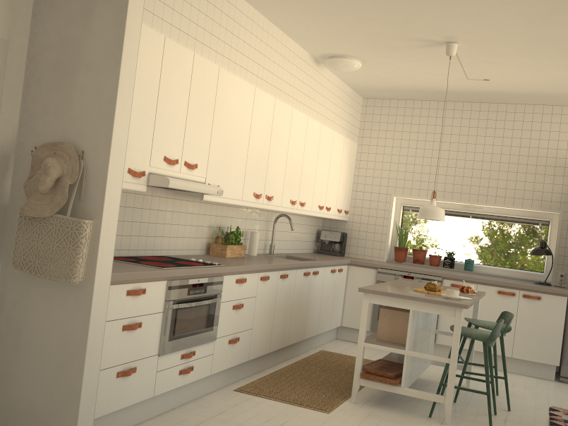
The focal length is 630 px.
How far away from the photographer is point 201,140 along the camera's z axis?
4325 mm

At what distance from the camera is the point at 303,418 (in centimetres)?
417

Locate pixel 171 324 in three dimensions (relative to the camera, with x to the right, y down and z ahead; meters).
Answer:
(-0.68, 0.67, 3.78)

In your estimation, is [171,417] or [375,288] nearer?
[171,417]

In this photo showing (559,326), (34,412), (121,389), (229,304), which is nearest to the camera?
(34,412)

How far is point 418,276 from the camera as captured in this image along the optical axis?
677 centimetres

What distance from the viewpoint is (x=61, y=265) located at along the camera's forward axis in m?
3.03

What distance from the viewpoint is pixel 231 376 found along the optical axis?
477 cm

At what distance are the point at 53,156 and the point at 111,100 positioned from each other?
42 centimetres

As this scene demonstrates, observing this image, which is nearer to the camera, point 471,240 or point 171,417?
point 171,417

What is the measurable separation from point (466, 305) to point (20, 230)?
291 centimetres

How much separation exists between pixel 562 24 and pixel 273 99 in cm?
228

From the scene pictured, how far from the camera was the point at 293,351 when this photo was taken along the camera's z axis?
5.96 m

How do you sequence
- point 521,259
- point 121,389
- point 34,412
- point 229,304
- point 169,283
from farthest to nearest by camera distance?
point 521,259 → point 229,304 → point 169,283 → point 121,389 → point 34,412

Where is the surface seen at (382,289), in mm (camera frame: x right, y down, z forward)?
(748, 580, 4734)

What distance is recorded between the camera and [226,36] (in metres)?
4.50

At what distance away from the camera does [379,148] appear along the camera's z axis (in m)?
7.61

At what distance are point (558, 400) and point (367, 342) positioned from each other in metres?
2.11

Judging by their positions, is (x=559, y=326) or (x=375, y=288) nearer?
(x=375, y=288)

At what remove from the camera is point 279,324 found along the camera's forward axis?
5.39 meters

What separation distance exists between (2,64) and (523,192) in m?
5.61

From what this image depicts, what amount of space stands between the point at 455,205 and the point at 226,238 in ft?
10.9

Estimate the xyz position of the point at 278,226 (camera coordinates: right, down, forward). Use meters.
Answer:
(-0.06, 0.14, 6.56)
